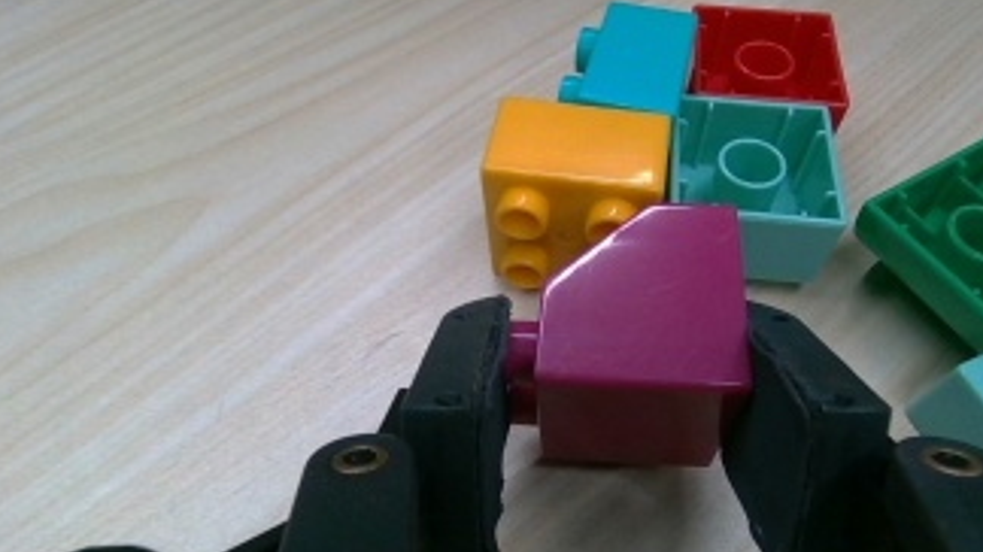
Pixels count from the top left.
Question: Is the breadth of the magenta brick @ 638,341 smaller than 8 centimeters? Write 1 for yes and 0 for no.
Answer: 1

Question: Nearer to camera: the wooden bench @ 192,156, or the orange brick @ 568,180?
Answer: orange brick

